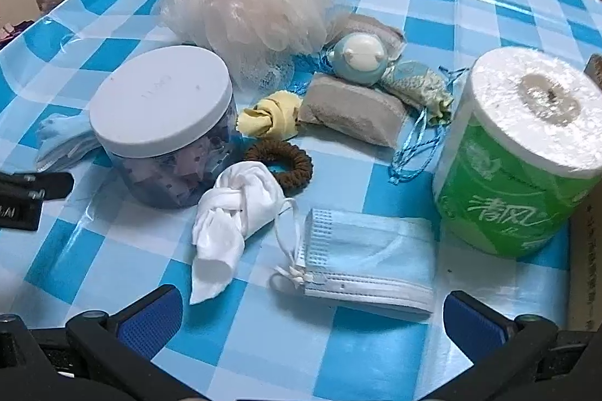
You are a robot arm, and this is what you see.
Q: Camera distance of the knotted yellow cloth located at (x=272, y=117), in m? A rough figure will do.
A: Somewhere near 0.29 metres.
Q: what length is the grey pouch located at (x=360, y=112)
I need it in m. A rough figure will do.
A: Somewhere around 0.08 metres.
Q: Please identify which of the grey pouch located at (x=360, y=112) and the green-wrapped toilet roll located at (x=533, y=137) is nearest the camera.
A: The green-wrapped toilet roll.
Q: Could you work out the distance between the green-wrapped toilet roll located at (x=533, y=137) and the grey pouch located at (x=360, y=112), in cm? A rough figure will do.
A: Around 14 centimetres, point to point.
